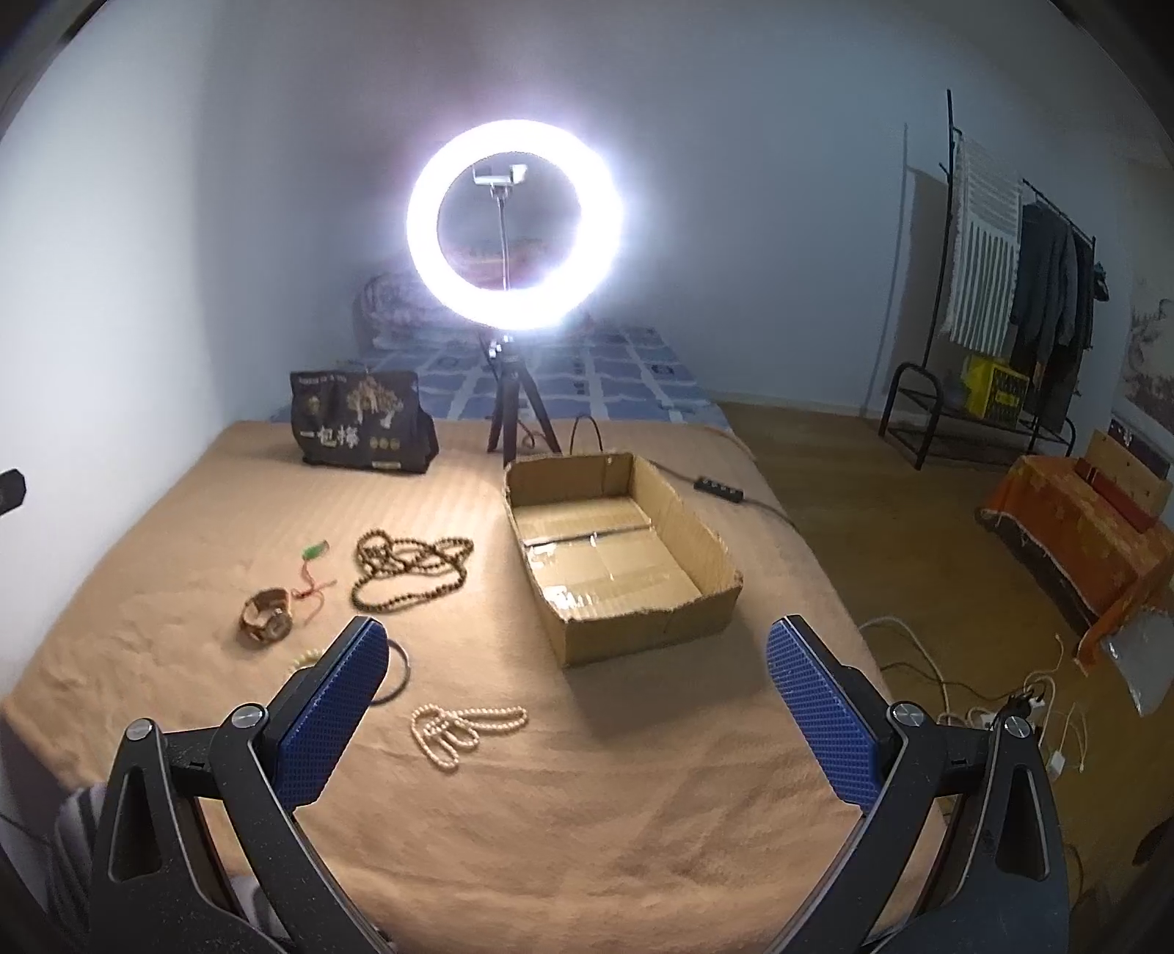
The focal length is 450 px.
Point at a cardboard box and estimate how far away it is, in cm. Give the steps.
Position in the image: (625, 571)
Edge pixels: (526, 568), (704, 524)
Size in pixels = sqrt((704 - 526)^2 + (568 - 524)^2) = 183 px
True size ≈ 18.5 cm
Depth = focal length * true size / size in pixels = 450 * 18.5 / 183 = 45.5 cm
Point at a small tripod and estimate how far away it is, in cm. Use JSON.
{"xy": [511, 379], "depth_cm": 57.0}
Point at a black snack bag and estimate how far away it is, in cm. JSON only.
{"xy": [352, 419], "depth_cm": 60.0}
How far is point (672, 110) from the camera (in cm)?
126.1
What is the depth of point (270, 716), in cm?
6.3
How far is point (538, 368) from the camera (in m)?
1.127
